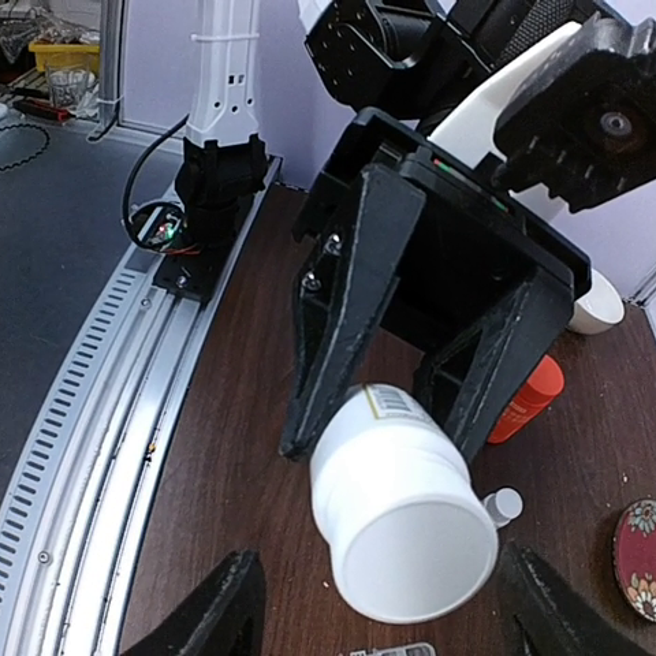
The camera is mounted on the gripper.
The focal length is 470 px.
The gap from the gripper tips to the orange bottle at (545,383) is around 14.2 inches.
